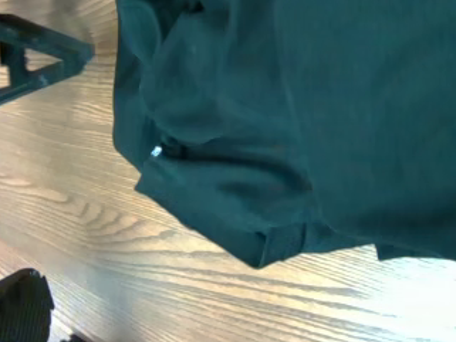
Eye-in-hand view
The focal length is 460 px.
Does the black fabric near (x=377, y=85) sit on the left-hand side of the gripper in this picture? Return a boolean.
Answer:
false
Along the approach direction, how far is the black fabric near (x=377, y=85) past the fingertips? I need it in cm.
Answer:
Close to 13.1 cm.
